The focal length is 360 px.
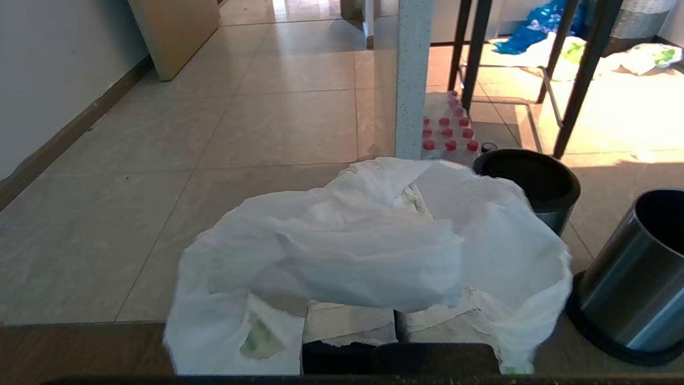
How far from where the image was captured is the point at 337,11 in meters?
2.862

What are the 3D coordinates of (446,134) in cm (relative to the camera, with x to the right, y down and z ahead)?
(30.7, -17.2, 104.8)

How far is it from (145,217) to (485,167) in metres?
1.021

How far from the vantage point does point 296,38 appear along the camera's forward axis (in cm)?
239.0

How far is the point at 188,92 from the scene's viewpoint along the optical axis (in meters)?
1.837

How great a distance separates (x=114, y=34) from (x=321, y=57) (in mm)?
1078

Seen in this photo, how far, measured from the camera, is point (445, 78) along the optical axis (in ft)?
5.891

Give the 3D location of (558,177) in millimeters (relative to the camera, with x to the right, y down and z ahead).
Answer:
(452, -32, 734)

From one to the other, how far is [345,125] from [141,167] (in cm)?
80.4

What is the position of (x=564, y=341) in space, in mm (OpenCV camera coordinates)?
(485, 324, 763)

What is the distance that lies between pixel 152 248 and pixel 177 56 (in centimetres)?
141.9

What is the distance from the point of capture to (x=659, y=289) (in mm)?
618

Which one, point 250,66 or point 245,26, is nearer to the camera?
point 250,66

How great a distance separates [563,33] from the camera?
1369 mm

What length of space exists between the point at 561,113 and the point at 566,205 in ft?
3.522

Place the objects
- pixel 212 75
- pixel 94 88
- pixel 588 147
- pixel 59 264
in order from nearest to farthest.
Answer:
pixel 59 264 < pixel 588 147 < pixel 94 88 < pixel 212 75

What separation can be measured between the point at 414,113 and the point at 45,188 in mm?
1403

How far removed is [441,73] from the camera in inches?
72.67

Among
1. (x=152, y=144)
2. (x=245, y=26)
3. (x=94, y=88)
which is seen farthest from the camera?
(x=245, y=26)

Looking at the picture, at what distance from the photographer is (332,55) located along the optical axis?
84.05 inches

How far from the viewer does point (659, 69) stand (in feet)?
5.830

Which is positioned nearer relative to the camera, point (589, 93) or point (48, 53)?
point (48, 53)
